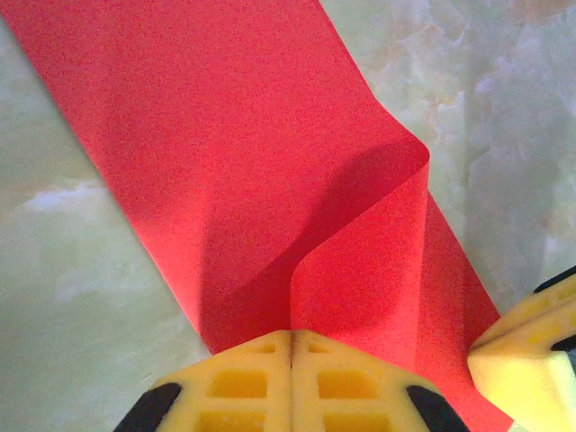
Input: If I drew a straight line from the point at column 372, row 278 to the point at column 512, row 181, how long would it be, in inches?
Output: 3.7 inches
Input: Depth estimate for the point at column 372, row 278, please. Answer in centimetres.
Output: 11.6 centimetres
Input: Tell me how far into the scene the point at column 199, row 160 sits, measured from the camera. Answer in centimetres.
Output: 10.2 centimetres
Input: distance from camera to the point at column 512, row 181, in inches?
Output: 6.3 inches
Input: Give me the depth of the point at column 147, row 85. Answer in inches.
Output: 4.0 inches
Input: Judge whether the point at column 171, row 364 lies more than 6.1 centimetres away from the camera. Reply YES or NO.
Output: YES
